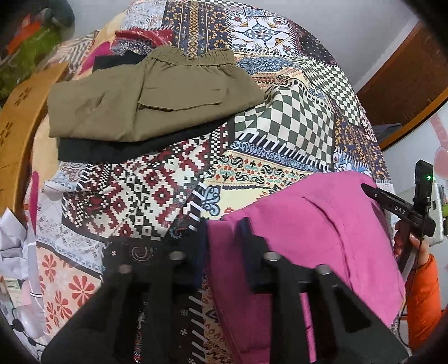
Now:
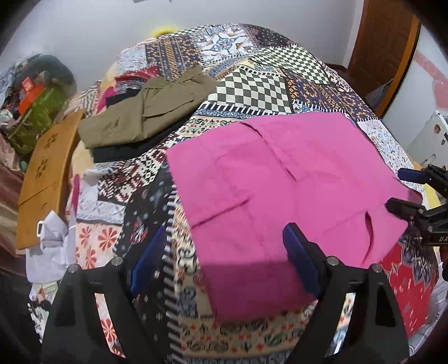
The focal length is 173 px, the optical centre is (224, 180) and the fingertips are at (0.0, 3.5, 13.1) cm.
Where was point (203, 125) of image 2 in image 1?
[240, 168]
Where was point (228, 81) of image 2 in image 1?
[285, 103]
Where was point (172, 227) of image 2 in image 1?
[204, 347]
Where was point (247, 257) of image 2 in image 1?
out of view
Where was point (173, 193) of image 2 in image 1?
[198, 296]
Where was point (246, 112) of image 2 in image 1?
[293, 157]
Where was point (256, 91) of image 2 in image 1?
[310, 129]
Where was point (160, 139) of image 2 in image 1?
[158, 148]
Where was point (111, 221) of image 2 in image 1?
[82, 264]
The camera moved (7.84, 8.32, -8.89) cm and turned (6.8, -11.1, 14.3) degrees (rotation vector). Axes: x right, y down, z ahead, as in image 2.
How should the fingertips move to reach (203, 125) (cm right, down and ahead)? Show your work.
In image 1: (240, 168)
Lens distortion: small
Corrected for the turn = (240, 168) rotated by (-6.8, 11.1, -14.3) degrees = (273, 180)
Shift in x = 273 - 203 = 70 px
Pixels from centre = 273 - 224 = 49 px
Depth = (focal length * move right - pixels from centre * move ahead) / shift = (173 * 7.84 - 49 * (-8.89)) / 70 = (1356.32 - (-435.61)) / 70 = 1791.93 / 70 = 25.6 cm
Right of the camera: about -3.4 cm
Down from the camera: about -8.5 cm
Offset = (right, down, depth) - fingertips = (-3.4, -8.5, 25.6) - (0.0, 3.5, 13.1) = (-3.4, -12.0, 12.5) cm
Would closing now pinch that exact spot? no
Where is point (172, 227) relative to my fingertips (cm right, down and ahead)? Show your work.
In image 1: (204, 347)
Lens distortion: too large to triangulate
Depth by eye: about 15.1 cm
Right of the camera: about -4.9 cm
Down from the camera: about 4.4 cm
Offset = (right, down, depth) - fingertips = (-4.9, 4.4, 15.1) - (0.0, 3.5, 13.1) = (-4.9, 0.9, 2.0) cm
Would closing now pinch that exact spot? no
